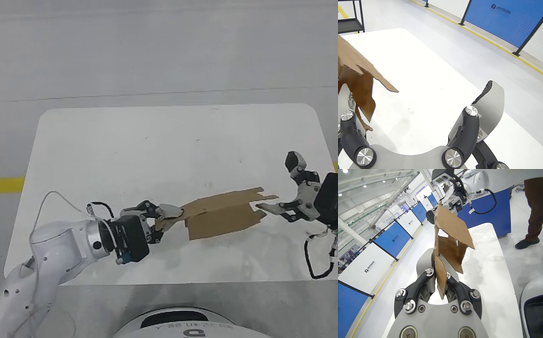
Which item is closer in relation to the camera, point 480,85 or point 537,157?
point 537,157

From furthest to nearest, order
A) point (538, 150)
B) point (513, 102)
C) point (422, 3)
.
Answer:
point (422, 3)
point (513, 102)
point (538, 150)

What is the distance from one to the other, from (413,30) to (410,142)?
2.270 meters

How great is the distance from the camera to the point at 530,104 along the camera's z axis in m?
1.660

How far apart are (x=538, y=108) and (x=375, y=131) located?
191.3 centimetres

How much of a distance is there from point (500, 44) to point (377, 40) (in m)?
2.677

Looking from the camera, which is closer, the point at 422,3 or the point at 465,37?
the point at 465,37

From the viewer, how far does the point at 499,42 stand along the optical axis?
2.747m

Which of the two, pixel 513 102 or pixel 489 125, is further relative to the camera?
pixel 513 102

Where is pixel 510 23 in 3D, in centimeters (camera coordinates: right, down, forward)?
(130.9, -113.4, 242.2)

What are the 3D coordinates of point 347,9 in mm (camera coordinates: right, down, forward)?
(-2149, -1753, 2252)

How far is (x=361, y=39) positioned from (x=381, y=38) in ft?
0.371

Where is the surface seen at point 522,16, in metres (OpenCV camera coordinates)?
(1.441, -1.186, 2.243)

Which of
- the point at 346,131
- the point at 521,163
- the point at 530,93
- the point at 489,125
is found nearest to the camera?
the point at 346,131

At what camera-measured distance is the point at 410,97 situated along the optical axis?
42.6 centimetres

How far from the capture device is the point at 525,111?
1.558 meters

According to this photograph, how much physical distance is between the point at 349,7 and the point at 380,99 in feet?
10.995

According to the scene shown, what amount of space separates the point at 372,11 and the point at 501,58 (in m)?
2.854

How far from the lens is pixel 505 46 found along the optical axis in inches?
106.14

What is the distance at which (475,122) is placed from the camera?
0.080 meters

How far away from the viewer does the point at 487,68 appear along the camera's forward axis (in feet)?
6.404

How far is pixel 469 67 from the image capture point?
6.050ft

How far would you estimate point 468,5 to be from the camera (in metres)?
2.769
